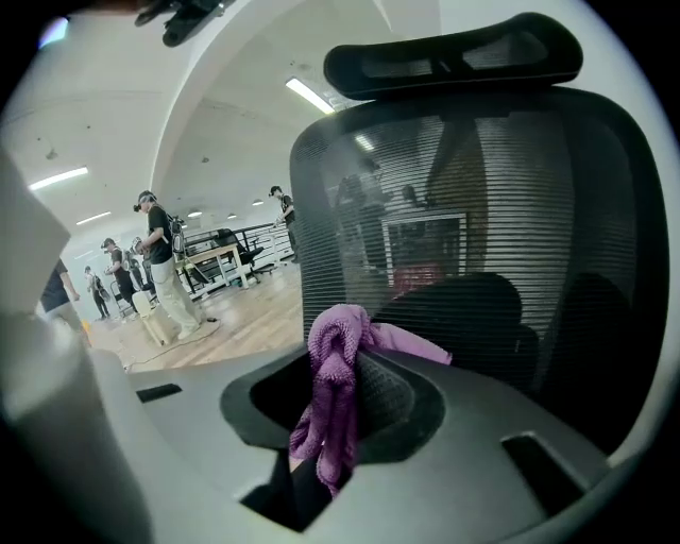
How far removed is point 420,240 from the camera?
129mm

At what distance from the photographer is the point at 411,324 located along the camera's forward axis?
0.412 feet

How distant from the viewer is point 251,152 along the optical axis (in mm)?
3389

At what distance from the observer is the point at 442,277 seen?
0.118 m

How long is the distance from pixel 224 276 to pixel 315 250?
3417 millimetres

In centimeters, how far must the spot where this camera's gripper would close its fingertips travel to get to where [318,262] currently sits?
8.8

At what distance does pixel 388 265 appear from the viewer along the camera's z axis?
13.9 centimetres

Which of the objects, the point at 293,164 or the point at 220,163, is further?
the point at 220,163

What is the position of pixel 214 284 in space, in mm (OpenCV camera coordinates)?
(-2416, 325, 2697)

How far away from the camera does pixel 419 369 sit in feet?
0.205

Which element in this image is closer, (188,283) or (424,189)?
(424,189)

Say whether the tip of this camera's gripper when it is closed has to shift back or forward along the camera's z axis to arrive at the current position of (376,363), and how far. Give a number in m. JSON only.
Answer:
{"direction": "back", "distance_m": 0.032}

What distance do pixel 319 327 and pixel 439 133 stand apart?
21.9 cm

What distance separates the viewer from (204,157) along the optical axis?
2.721 m

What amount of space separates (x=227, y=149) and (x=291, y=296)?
391.4 centimetres

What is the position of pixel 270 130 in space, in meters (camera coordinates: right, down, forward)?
(-1.543, -3.178, 2.876)

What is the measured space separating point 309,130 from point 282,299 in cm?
198.6

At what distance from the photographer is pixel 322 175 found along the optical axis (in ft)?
0.591

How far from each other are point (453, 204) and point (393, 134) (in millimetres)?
107

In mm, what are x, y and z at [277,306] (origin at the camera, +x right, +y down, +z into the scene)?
(-696, 455, 1789)

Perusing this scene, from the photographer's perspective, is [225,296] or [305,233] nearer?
[305,233]

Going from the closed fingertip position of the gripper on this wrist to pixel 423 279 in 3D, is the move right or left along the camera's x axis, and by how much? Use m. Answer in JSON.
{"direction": "right", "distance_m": 0.079}

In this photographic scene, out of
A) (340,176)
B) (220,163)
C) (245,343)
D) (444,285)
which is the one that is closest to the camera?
(444,285)

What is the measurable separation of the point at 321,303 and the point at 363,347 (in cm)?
8.3

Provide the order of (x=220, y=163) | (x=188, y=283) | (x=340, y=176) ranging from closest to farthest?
(x=340, y=176), (x=188, y=283), (x=220, y=163)

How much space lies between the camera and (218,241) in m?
2.515

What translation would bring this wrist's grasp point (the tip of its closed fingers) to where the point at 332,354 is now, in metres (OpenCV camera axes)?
(0.004, 0.000, -0.015)
